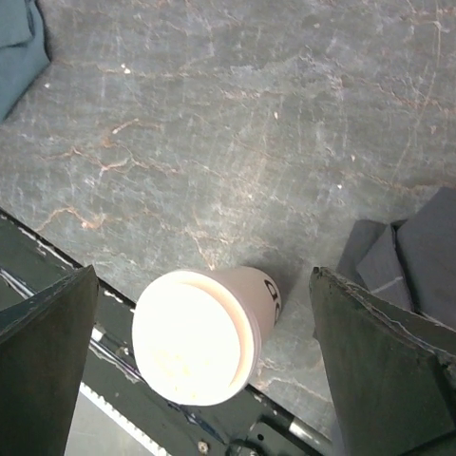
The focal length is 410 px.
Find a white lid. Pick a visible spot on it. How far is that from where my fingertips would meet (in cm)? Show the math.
Where the fingertips would meet: at (202, 275), depth: about 15.0 cm
White lid: at (187, 351), depth: about 26.4 cm
Forward = object depth - fingertip depth = 26.4 - 15.0 = 11.4 cm
Right of the fingertips: about -1.1 cm
Down from the fingertips: about 6.2 cm
Total distance = sqrt(forward^2 + right^2 + down^2) = sqrt(11.4^2 + (-1.1)^2 + 6.2^2) = 13.0 cm
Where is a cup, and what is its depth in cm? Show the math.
Position in the image: (207, 311)
Edges: (207, 272), (207, 405)
Size in the image = 405 - 272 = 133 px
Physical size: about 8.4 cm
Distance = focal length * physical size / size in the image = 410 * 8.4 / 133 = 25.9 cm
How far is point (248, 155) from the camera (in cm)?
35.8
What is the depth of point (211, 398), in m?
0.259
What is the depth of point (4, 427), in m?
0.081
